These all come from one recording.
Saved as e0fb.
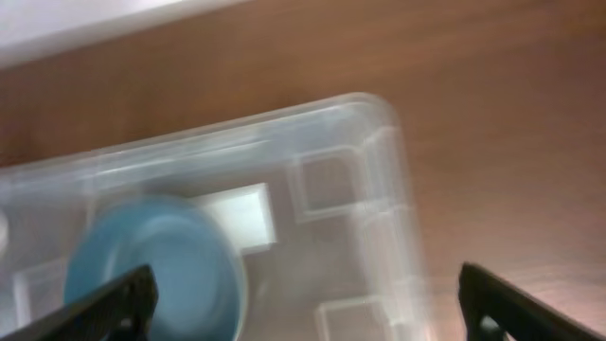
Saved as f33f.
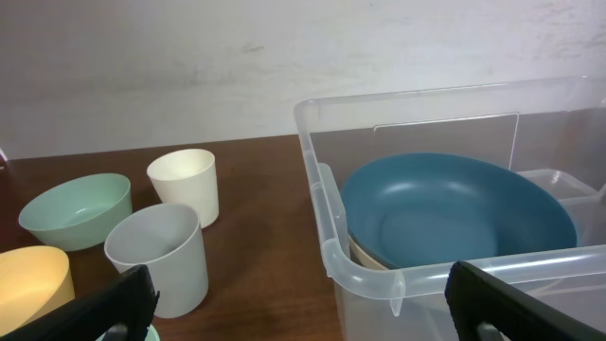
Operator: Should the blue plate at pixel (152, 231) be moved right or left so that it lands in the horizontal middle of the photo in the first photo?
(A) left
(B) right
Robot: B
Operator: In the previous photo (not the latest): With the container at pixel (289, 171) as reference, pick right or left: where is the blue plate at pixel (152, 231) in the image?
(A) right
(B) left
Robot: B
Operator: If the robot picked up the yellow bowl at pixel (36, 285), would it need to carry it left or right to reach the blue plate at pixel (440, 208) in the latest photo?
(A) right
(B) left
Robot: A
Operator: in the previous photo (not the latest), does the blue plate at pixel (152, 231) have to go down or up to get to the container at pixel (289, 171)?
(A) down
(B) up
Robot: B
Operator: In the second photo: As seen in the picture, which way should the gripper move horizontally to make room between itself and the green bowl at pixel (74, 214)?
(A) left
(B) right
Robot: B
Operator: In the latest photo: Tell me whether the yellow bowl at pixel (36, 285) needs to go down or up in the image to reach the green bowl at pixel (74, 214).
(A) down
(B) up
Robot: B
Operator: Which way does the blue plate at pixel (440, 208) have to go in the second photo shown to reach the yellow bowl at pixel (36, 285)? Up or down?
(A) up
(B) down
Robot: B
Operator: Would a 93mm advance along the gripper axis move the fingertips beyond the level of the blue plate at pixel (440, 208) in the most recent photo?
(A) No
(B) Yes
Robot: A
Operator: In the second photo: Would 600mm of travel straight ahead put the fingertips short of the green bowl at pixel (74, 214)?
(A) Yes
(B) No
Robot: B
